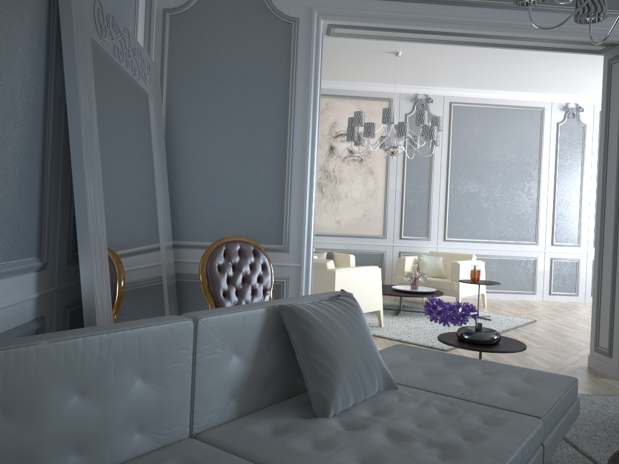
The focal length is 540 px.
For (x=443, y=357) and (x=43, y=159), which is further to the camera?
(x=443, y=357)

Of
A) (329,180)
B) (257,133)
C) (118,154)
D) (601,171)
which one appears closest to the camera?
(118,154)

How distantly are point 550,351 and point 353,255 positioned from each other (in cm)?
316

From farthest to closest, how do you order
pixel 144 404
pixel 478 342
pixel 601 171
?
pixel 601 171
pixel 478 342
pixel 144 404

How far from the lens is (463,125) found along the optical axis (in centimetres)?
708

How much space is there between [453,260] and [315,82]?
3868mm

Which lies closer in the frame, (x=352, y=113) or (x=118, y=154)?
(x=118, y=154)

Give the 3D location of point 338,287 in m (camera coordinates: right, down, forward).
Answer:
(0.24, 0.53, 4.36)

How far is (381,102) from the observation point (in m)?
7.01

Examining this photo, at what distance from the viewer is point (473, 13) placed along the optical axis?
3365mm

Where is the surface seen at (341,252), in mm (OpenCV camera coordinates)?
(414, 386, 6985)

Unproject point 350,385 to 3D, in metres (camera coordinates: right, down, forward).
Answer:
(0.13, 0.50, 1.65)

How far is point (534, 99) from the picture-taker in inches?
281

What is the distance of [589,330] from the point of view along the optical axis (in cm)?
518

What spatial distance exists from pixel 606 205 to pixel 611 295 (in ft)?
1.99

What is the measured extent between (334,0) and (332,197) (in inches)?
150

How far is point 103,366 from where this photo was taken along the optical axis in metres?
1.19

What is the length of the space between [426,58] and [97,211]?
475 cm

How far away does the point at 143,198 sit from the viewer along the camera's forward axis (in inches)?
103

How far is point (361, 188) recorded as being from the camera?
7001 millimetres

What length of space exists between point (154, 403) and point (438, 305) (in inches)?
59.0

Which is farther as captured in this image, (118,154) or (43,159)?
(118,154)

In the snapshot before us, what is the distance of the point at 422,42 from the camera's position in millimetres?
3650
